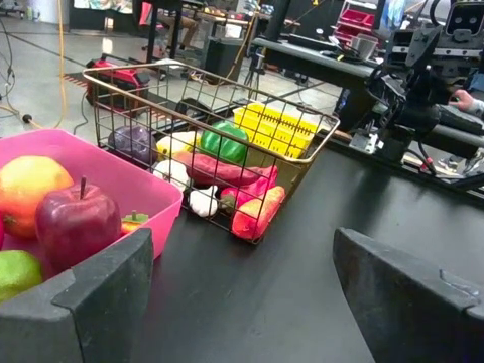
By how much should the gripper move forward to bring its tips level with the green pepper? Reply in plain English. About 33.5 centimetres along the axis.
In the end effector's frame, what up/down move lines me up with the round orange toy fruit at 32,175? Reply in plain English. Shift 3.3 centimetres down.
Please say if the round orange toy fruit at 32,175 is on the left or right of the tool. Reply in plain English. Left, that's it.
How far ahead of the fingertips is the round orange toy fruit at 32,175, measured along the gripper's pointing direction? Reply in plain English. About 16.9 centimetres, forward only.
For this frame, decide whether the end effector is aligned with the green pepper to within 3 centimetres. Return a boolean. False
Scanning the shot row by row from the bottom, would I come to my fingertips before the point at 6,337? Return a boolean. False.
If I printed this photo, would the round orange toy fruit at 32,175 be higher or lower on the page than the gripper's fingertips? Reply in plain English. In the photo, the round orange toy fruit at 32,175 appears higher than the gripper's fingertips.
